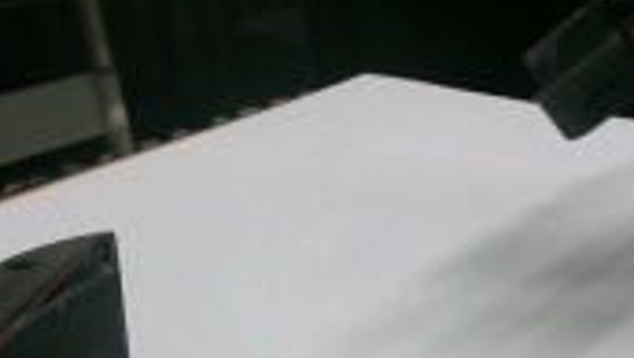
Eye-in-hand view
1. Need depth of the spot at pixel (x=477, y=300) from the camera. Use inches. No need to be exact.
About 15 in from the camera.
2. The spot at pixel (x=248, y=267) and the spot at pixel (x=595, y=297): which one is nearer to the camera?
Should be the spot at pixel (x=595, y=297).
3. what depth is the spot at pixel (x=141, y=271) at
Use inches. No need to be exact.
Roughly 19 in.
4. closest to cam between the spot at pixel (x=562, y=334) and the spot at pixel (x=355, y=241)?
Pretty sure it's the spot at pixel (x=562, y=334).
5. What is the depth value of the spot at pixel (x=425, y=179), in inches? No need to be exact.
Estimated at 22 in.
